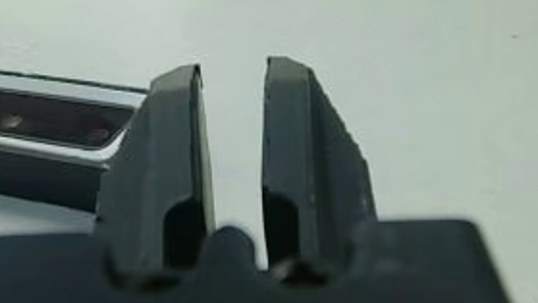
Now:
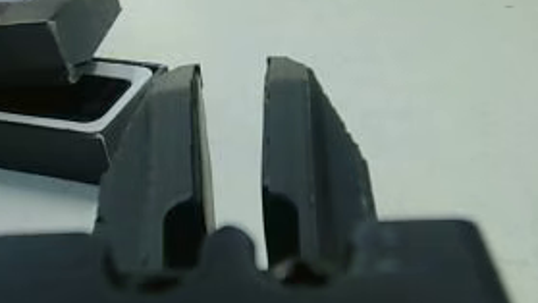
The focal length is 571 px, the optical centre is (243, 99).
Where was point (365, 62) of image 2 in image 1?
[369, 90]
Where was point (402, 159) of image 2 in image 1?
[406, 191]
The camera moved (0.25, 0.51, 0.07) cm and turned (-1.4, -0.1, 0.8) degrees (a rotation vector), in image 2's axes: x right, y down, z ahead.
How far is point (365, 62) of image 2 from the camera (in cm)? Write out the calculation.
Match in image 1: (369, 90)
Lens distortion: small
Without the rotation = (369, 90) rotated by (1.4, 0.1, -0.8) degrees = (370, 74)
Shift in y = 74 - 62 = 12 px
Pixels from centre = 74 - 99 = -25 px
Depth = (focal length * move down - pixels from centre * move ahead) / shift = (571 * 0.51 - (-25) * 0.07) / 12 = (291.21 - (-1.75)) / 12 = 292.96 / 12 = 24.4 cm
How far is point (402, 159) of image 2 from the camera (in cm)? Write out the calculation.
Match in image 1: (406, 191)
Lens distortion: small
Without the rotation = (406, 191) rotated by (1.4, 0.1, -0.8) degrees = (408, 175)
Shift in y = 175 - 159 = 16 px
Pixels from centre = 175 - 99 = 76 px
Depth = (focal length * move down - pixels from centre * move ahead) / shift = (571 * 0.51 - 76 * 0.07) / 16 = (291.21 - 5.32) / 16 = 285.89 / 16 = 17.9 cm
